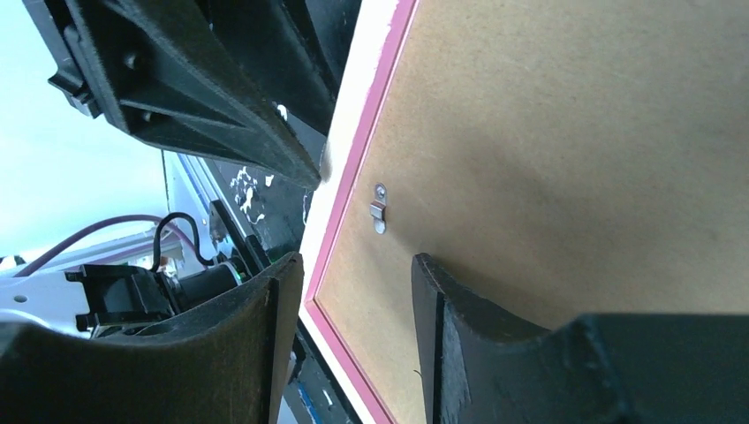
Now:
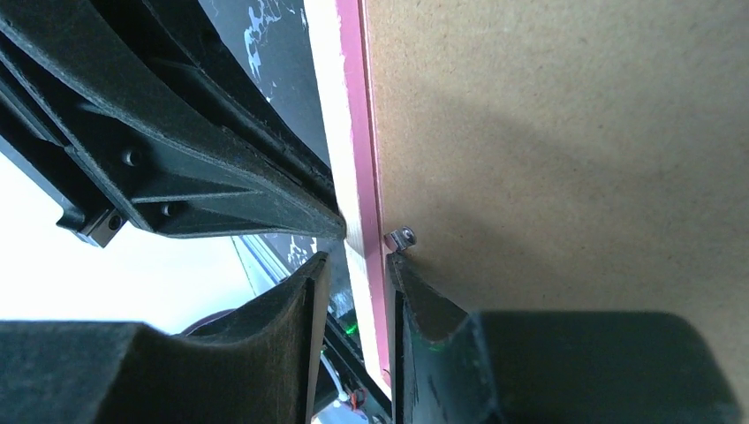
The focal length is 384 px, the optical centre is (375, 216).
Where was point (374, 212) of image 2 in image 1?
[356, 165]
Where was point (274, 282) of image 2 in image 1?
[202, 199]
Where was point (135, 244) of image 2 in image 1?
[49, 115]
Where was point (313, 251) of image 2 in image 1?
[268, 180]
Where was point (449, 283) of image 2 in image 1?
[403, 238]
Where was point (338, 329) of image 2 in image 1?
[264, 259]
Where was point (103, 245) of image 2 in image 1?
[97, 114]
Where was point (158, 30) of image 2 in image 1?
out of view
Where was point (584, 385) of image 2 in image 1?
on the gripper
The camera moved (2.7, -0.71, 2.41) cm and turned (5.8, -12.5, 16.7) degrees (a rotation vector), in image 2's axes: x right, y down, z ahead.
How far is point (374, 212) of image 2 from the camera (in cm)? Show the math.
In image 1: (356, 165)
Lens distortion: small
Without the rotation = (356, 165) rotated by (-5.8, 12.5, -16.7) degrees = (431, 199)
Shift in x = 431 - 374 = 57 px
Pixels from centre = 431 - 375 = 56 px
Depth = (focal length * move right - pixels from centre * move ahead) / shift = (384 * 2.7 - 56 * 2.41) / 57 = (1036.8 - 134.96) / 57 = 901.84 / 57 = 15.8 cm
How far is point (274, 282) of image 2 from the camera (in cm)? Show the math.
In image 1: (202, 199)
Lens distortion: small
Without the rotation = (202, 199) rotated by (-5.8, 12.5, -16.7) degrees = (301, 273)
Shift in x = 301 - 274 = 27 px
Pixels from centre = 301 - 375 = -74 px
Depth = (focal length * move right - pixels from centre * move ahead) / shift = (384 * 2.7 - (-74) * 2.41) / 27 = (1036.8 - (-178.34)) / 27 = 1215.14 / 27 = 45.0 cm
